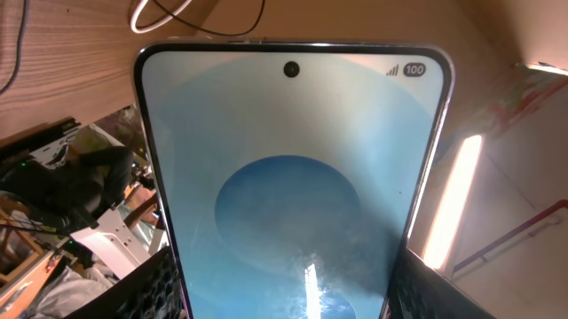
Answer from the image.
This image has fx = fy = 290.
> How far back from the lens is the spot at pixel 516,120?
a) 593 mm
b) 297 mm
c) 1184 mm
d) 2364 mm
d
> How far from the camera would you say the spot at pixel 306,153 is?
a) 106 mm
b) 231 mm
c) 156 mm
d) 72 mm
d
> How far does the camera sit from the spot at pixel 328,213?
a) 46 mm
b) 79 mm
b
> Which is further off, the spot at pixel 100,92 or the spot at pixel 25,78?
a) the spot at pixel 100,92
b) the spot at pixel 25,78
a
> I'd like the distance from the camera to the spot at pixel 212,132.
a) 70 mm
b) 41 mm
a
